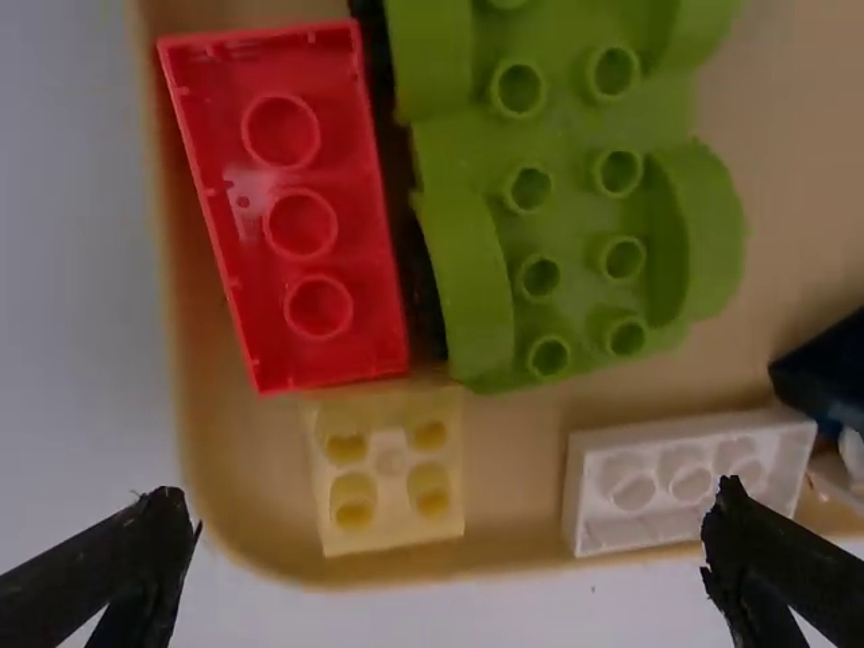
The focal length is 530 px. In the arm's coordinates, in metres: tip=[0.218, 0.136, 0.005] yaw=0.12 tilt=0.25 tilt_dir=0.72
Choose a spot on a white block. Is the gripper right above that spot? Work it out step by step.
White block: pixel (675, 475)
Where the gripper would land: (427, 464)
Error right in the image ≈ 0.068 m
Error up in the image ≈ -0.017 m
Image right, in the arm's axes = (cos(yaw), sin(yaw)) = (cos(0.12), sin(0.12)) = (0.993, 0.120)
Image up, in the arm's axes = (-sin(yaw), cos(yaw)) = (-0.120, 0.993)
Move = error right × image right + error up × image up = 0.068 × (0.993, 0.120) + (-0.017) × (-0.120, 0.993) = (0.070, -0.009) m
New position = tip + move = (0.218, 0.136) + (0.070, -0.009) = (0.288, 0.127) m
Distance to move = √(0.070² + (-0.009)²) = 0.071 m
Lined up (within 0.02 m)? 0.071 ≥ 0.02, so no
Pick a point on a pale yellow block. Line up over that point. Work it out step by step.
Pale yellow block: pixel (389, 470)
Where the gripper would land: (427, 464)
Error right in the image ≈ -0.008 m
Error up in the image ≈ 0.000 m
Image right, in the arm's axes = (cos(yaw), sin(yaw)) = (cos(0.12), sin(0.12)) = (0.993, 0.120)
Image up, in the arm's axes = (-sin(yaw), cos(yaw)) = (-0.120, 0.993)
Move = error right × image right + error up × image up = -0.008 × (0.993, 0.120) + 0.000 × (-0.120, 0.993) = (-0.008, -0.001) m
New position = tip + move = (0.218, 0.136) + (-0.008, -0.001) = (0.210, 0.135) m
Distance to move = √((-0.008)² + (-0.001)²) = 0.008 m
Lined up before moving (within 0.02 m)? 0.008 < 0.02, so yes
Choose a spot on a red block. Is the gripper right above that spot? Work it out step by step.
Red block: pixel (290, 203)
Where the gripper would land: (427, 464)
Error right in the image ≈ -0.023 m
Error up in the image ≈ 0.055 m
Image right, in the arm's axes = (cos(yaw), sin(yaw)) = (cos(0.12), sin(0.12)) = (0.993, 0.120)
Image up, in the arm's axes = (-sin(yaw), cos(yaw)) = (-0.120, 0.993)
Move = error right × image right + error up × image up = -0.023 × (0.993, 0.120) + 0.055 × (-0.120, 0.993) = (-0.029, 0.052) m
New position = tip + move = (0.218, 0.136) + (-0.029, 0.052) = (0.189, 0.188) m
Distance to move = √((-0.029)² + 0.052²) = 0.060 m
Lined up (within 0.02 m)? 0.060 ≥ 0.02, so no
